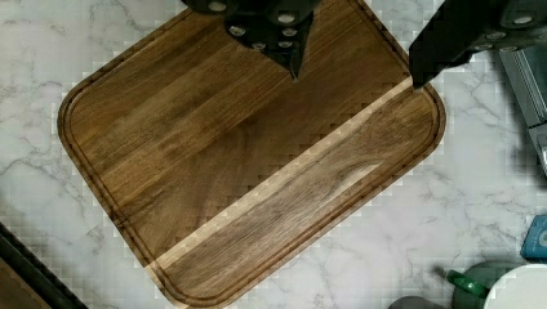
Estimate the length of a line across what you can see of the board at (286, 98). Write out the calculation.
Physical size ~ 39.3 cm
Edges: (114, 222), (384, 29)
Apparent size = sqrt((384 - 114)**2 + (222 - 29)**2) = 332 px
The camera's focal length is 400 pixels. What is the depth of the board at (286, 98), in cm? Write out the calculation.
Depth = focal length * physical size / apparent size = 400 * 39.3 / 332 = 47.3 cm
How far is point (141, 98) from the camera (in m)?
0.47
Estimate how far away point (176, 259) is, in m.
0.45
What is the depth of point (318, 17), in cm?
49.1
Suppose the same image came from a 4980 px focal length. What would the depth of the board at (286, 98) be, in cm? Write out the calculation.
Depth = focal length * physical size / apparent size = 4980 * 39.3 / 332 = 589.5 cm
